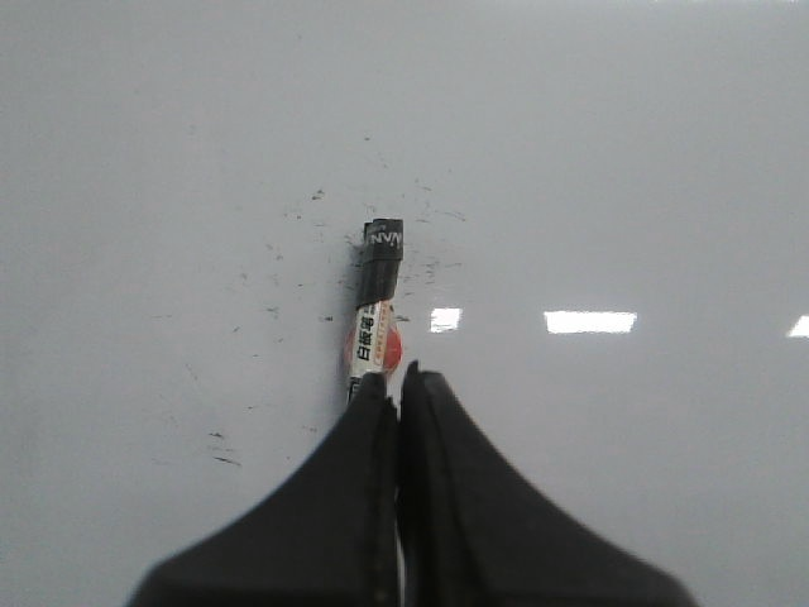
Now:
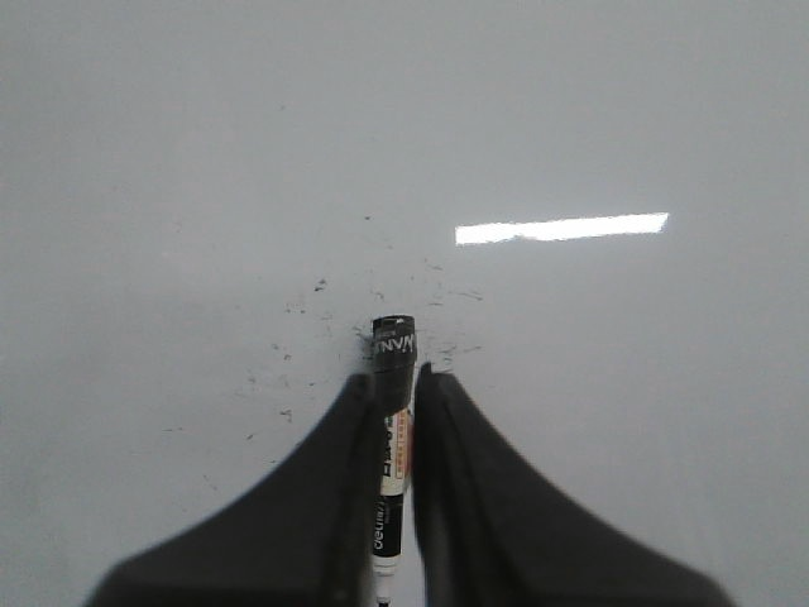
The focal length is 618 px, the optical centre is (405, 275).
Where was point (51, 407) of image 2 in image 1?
[46, 288]
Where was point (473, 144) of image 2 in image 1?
[467, 84]
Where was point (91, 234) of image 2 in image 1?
[110, 131]
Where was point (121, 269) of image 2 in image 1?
[134, 165]
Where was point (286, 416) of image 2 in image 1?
[273, 313]
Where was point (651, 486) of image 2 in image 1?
[614, 406]
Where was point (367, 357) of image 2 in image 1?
[355, 264]
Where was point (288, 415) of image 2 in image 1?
[275, 312]
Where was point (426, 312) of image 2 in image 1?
[413, 228]
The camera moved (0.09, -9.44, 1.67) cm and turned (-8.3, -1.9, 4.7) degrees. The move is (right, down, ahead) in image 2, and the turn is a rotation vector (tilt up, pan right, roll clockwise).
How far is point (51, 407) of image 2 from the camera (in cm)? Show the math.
In image 1: (46, 288)
Lens distortion: small
Without the rotation = (46, 288) rotated by (8.3, 1.9, -4.7) degrees = (70, 227)
Shift in y = 227 − 407 = -180 px
Pixels from centre = 227 − 275 = -48 px
Depth = (focal length × move down − pixels from centre × move ahead) / shift = (618 × (-9.44) − (-48) × 1.67) / (-180) = (-5833.92 − (-80.16)) / (-180) = -5753.76 / (-180) = 32.0 cm
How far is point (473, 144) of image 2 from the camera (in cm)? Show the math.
In image 1: (467, 84)
Lens distortion: small
Without the rotation = (467, 84) rotated by (8.3, 1.9, -4.7) degrees = (471, -26)
Shift in y = -26 − 144 = -170 px
Pixels from centre = -26 − 275 = -301 px
Depth = (focal length × move down − pixels from centre × move ahead) / shift = (618 × (-9.44) − (-301) × 1.67) / (-170) = (-5833.92 − (-502.67)) / (-170) = -5331.25 / (-170) = 31.4 cm
